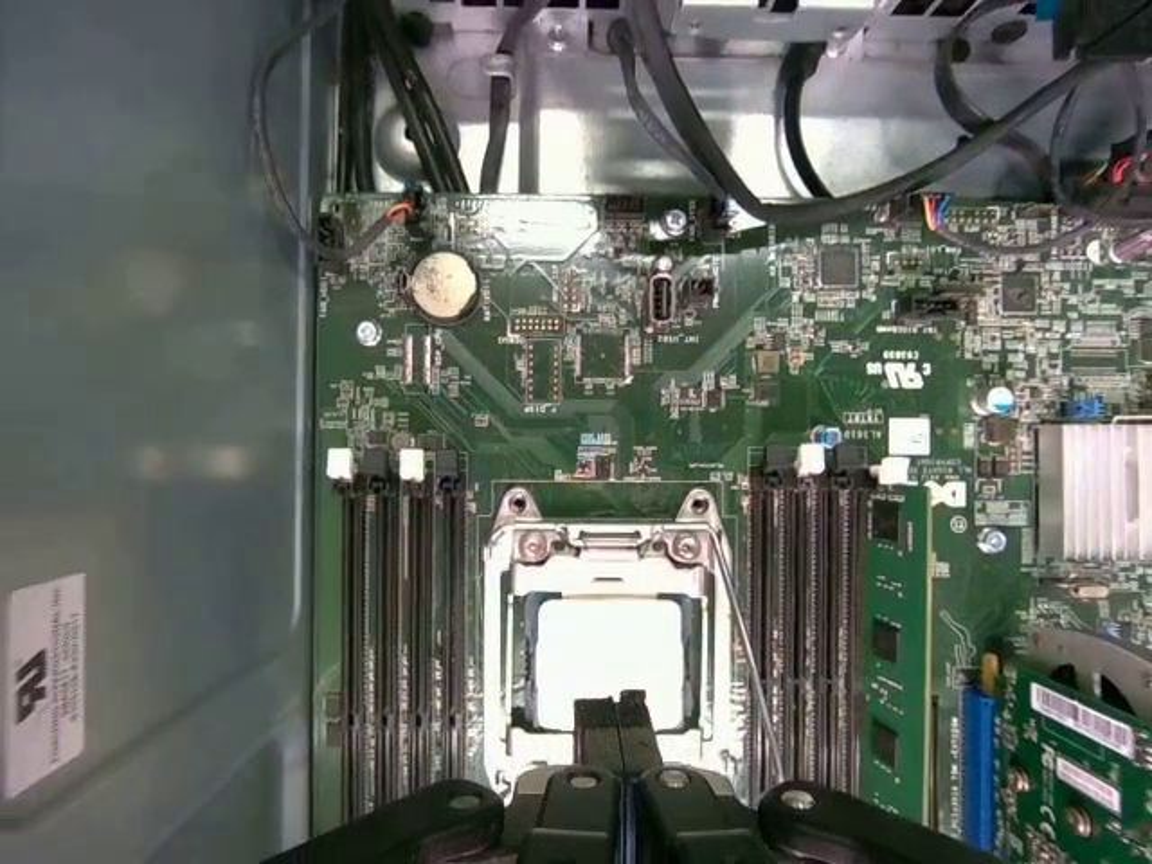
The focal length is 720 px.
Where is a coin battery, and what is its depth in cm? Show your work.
Pixel: (440, 283)
Opposite edges: (444, 252), (444, 323)
Size in pixels = 323 − 252 = 71 px
True size ≈ 2.1 cm
Depth = focal length × true size ÷ size in pixels = 720 × 2.1 ÷ 71 = 21.3 cm
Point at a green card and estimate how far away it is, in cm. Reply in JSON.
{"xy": [1080, 737], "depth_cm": 17.6}
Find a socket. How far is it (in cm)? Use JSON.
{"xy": [713, 657], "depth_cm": 21.8}
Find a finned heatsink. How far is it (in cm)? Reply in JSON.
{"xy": [1089, 485], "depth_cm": 21.4}
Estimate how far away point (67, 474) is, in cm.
11.2
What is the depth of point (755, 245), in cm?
22.3
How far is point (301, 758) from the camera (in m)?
0.215
